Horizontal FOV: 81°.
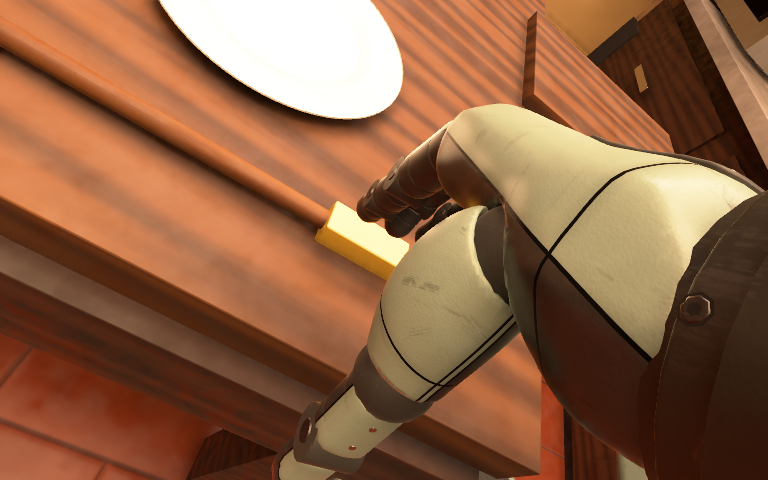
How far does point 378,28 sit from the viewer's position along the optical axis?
51.2 centimetres

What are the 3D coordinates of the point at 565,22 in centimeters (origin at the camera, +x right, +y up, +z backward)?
(132.0, 158.2, -327.5)

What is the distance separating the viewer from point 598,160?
3.00 inches

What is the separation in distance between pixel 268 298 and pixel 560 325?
25.7cm

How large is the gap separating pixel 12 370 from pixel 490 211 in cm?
110.5

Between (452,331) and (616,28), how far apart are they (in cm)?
386.0

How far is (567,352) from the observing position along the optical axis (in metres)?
0.067

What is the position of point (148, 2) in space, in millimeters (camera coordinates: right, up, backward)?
(-188, 190, -360)

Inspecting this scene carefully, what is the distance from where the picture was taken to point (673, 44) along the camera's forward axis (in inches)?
89.84

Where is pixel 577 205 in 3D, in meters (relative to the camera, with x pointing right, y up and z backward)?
(0.031, 0.005, -0.071)

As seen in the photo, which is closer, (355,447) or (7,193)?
(355,447)

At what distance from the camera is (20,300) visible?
0.293 metres

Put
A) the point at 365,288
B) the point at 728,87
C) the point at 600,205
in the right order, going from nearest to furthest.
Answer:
the point at 600,205, the point at 365,288, the point at 728,87

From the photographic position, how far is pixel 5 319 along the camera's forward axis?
0.328m

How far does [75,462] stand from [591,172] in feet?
3.596

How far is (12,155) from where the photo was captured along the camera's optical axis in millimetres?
254

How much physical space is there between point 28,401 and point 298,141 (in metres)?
0.871

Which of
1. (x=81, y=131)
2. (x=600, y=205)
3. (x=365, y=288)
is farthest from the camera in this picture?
(x=365, y=288)

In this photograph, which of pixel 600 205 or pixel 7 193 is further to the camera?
pixel 7 193

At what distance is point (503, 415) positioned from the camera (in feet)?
1.215

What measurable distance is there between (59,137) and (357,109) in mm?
236

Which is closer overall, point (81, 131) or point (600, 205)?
point (600, 205)

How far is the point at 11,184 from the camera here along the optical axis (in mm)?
247
